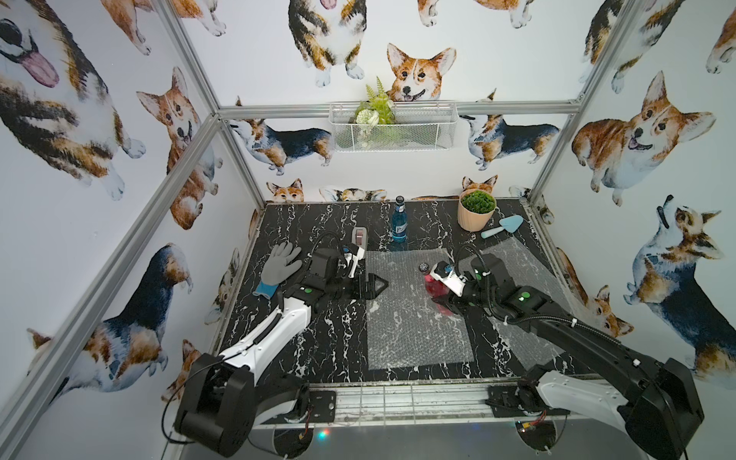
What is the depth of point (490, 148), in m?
1.098
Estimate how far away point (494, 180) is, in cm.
122.4
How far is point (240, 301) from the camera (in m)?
0.950
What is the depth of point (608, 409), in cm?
48.9
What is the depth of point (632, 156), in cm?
79.4
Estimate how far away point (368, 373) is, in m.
0.806
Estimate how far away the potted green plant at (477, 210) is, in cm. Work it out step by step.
Physical span ~ 16.4 cm
Edges: (477, 188), (477, 231)
Span in pixels = 231 - 188 = 43 px
Focal length ~ 290 px
Distance from the camera = focal length * physical span / span in pixels = 290 * 16.4 / 43 = 110.6 cm
